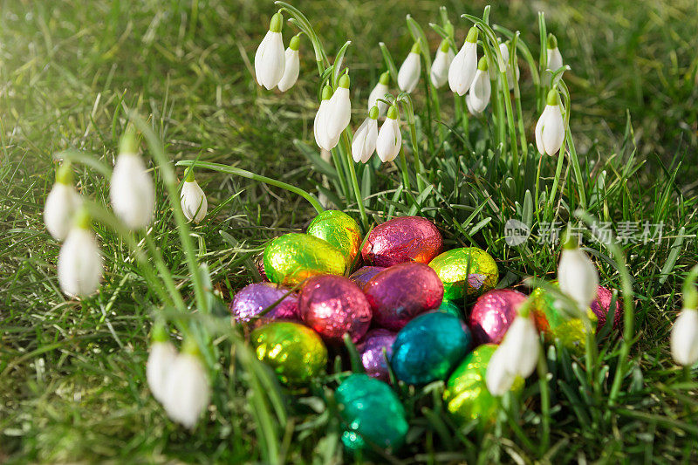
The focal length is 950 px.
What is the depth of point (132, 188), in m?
0.313
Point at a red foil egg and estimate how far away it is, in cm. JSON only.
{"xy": [402, 242], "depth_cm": 41.7}
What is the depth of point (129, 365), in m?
0.372
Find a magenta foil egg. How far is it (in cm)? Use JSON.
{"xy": [403, 294], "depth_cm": 38.2}
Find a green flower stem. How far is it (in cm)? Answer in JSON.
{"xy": [252, 177], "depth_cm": 41.3}
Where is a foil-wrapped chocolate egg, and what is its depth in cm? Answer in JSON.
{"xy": [474, 388], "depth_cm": 35.5}
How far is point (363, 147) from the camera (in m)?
0.406
